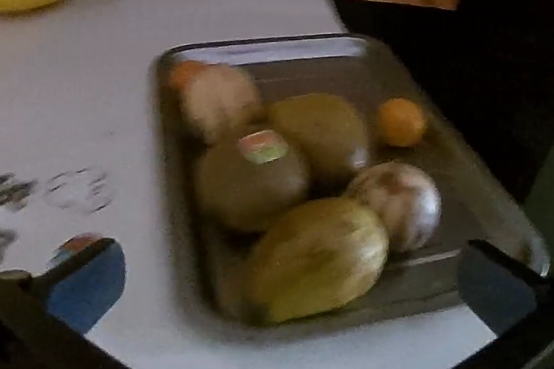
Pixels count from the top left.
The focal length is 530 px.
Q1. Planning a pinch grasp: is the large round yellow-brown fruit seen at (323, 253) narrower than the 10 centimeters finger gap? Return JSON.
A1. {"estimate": true}

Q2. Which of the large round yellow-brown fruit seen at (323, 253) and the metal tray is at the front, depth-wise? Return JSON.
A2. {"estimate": "large round yellow-brown fruit"}

